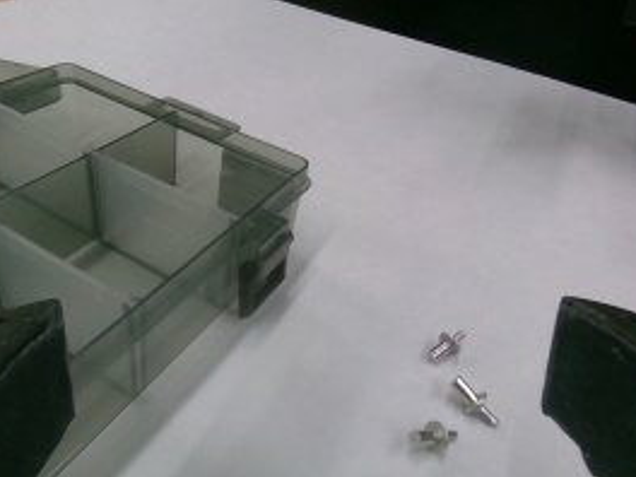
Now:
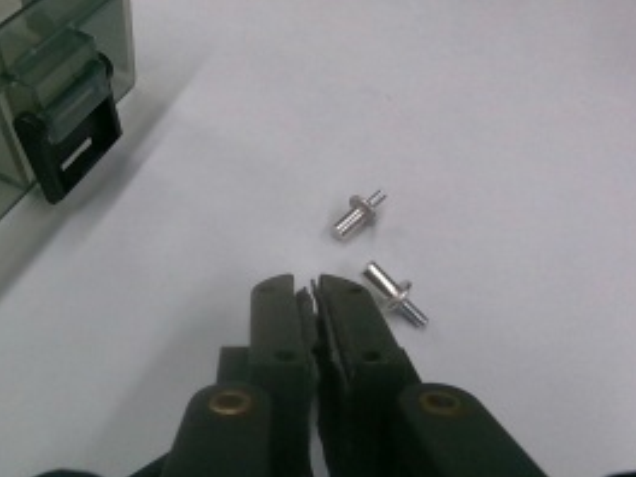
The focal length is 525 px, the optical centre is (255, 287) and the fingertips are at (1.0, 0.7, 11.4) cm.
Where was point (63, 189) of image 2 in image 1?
[252, 310]
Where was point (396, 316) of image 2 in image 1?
[474, 416]
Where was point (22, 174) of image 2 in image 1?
[224, 298]
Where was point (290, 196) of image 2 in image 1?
[396, 329]
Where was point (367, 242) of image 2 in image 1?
[452, 365]
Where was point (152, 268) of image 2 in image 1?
[307, 367]
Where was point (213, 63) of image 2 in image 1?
[338, 235]
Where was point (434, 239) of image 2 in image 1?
[500, 367]
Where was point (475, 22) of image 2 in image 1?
[522, 219]
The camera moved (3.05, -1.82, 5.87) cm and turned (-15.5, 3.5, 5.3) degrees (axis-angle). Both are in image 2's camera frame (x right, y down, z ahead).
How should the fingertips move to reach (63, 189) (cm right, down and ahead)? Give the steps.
Match in image 1: (252, 310)
Lens distortion: small
Without the rotation = (252, 310) rotated by (15.5, -3.5, -5.3) degrees = (215, 168)
Shift in x = 215 − 63 = 152 px
Pixels from centre = 215 − 255 = -40 px
Depth = (focal length × move right − pixels from centre × move ahead) ÷ shift = (525 × 3.05 − (-40) × 5.87) ÷ 152 = (1601.25 − (-234.8)) ÷ 152 = 1836.05 ÷ 152 = 12.1 cm
Right of the camera = (x − centre x) × depth ÷ focal length = (63 − 255) × 12.1 ÷ 525 = -4.4 cm
Down from the camera = (y − centre y) × depth ÷ focal length = (189 − 287) × 12.1 ÷ 525 = -2.3 cm
Offset = (right, down, depth) − fingertips = (-4.4, -2.3, 12.1) − (1.0, 0.7, 11.4) = (-5.4, -3.0, 0.7) cm
If I closed now, would that point be between the fingertips? no
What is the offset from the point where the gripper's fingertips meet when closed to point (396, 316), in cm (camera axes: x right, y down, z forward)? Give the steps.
Match in image 1: (474, 416)
Lens distortion: small
Without the rotation = (474, 416) rotated by (15.5, -3.5, -5.3) degrees = (437, 252)
Shift in y = 252 − 316 = -64 px
Pixels from centre = 252 − 287 = -35 px
Depth = (focal length × move down − pixels from centre × move ahead) ÷ shift = (525 × (-1.82) − (-35) × 5.87) ÷ (-64) = (-955.5 − (-205.45)) ÷ (-64) = -750.05 ÷ (-64) = 11.7 cm
Right of the camera = (x − centre x) × depth ÷ focal length = (396 − 255) × 11.7 ÷ 525 = 3.1 cm
Down from the camera = (y − centre y) × depth ÷ focal length = (316 − 287) × 11.7 ÷ 525 = 0.6 cm
Offset = (right, down, depth) − fingertips = (3.1, 0.6, 11.7) − (1.0, 0.7, 11.4) = (2.1, -0.1, 0.3) cm
If I closed now, would that point be between the fingertips? maybe
